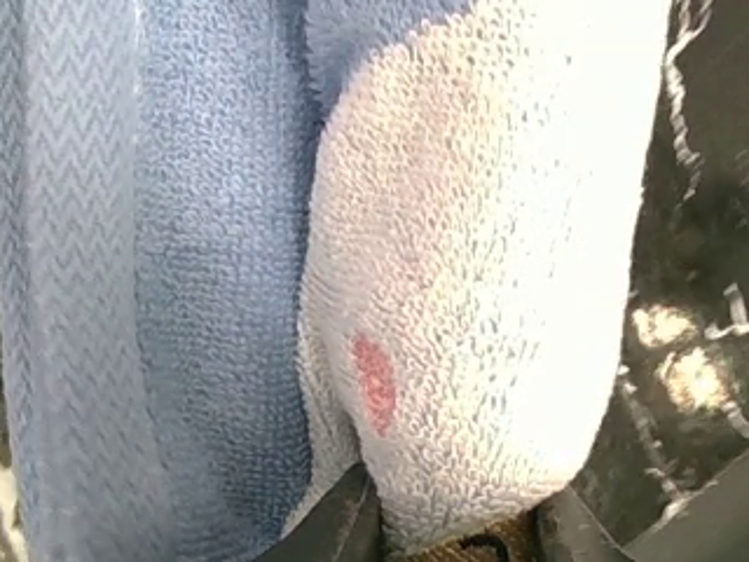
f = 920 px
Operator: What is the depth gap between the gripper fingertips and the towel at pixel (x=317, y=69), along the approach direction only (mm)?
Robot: That'd be 40 mm.
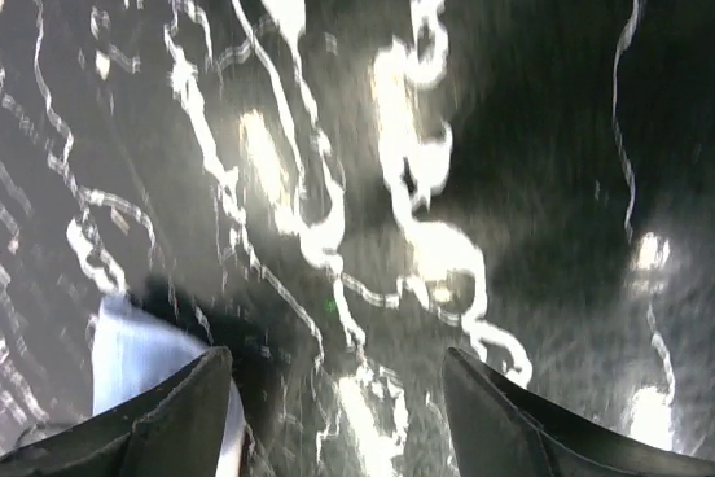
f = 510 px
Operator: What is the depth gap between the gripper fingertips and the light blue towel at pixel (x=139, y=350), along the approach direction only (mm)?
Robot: That'd be 53 mm.
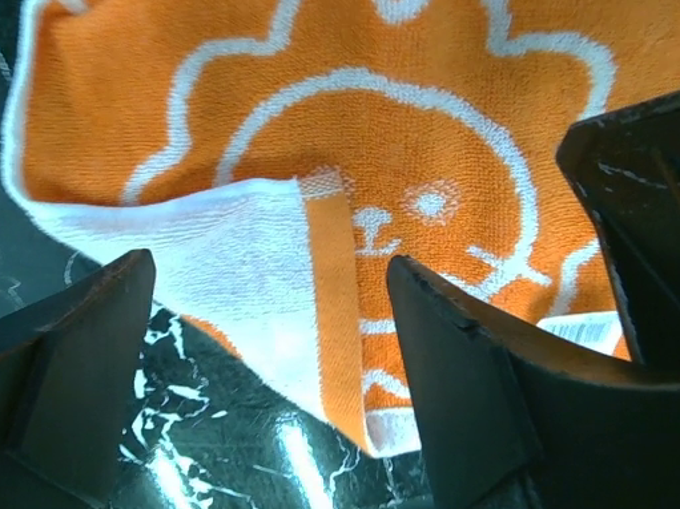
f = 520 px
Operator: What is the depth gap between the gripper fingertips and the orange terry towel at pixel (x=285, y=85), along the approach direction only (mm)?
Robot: That'd be 47 mm.
